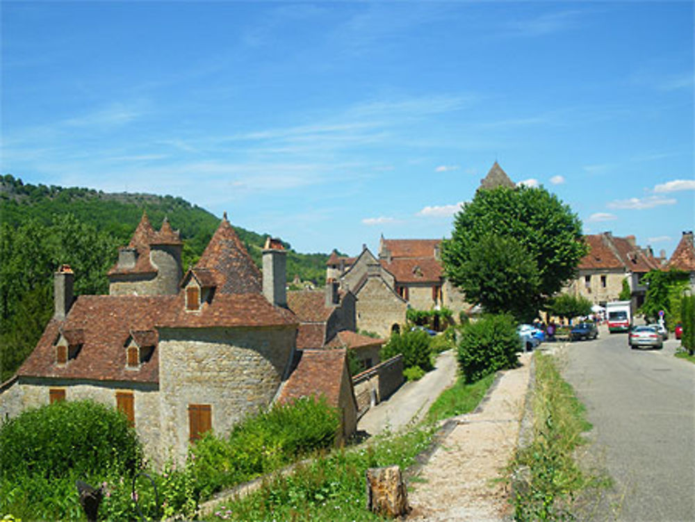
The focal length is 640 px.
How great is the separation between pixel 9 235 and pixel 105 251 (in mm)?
6617

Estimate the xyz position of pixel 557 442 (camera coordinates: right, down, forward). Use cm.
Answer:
(365, 316, 1109)

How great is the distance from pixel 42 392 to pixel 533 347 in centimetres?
2660

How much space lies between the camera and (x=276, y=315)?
64.5ft

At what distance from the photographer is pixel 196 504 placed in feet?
35.9

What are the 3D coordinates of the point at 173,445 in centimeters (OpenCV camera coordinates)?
(-529, 562, 1938)

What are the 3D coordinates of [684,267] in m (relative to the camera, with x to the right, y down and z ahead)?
(23.72, 0.44, 44.88)

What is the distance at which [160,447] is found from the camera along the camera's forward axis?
20.8 metres

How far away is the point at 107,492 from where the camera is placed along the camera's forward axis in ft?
37.5

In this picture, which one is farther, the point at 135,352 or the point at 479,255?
the point at 479,255

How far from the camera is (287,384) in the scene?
19672mm

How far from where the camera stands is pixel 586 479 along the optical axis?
1041cm

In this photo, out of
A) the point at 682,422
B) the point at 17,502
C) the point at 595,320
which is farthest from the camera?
the point at 595,320

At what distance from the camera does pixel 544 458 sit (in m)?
8.22

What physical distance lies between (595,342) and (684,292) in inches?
240

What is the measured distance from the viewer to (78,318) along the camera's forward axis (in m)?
25.7

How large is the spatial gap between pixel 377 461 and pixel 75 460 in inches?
330

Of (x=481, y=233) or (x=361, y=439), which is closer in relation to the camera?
(x=361, y=439)

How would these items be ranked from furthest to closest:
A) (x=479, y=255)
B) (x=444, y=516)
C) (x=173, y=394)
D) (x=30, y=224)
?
(x=30, y=224)
(x=479, y=255)
(x=173, y=394)
(x=444, y=516)

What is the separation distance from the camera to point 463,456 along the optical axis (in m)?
12.9

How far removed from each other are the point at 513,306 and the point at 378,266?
19.3 meters

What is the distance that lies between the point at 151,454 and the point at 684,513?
1650 cm

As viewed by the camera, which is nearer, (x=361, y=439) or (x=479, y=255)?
(x=361, y=439)
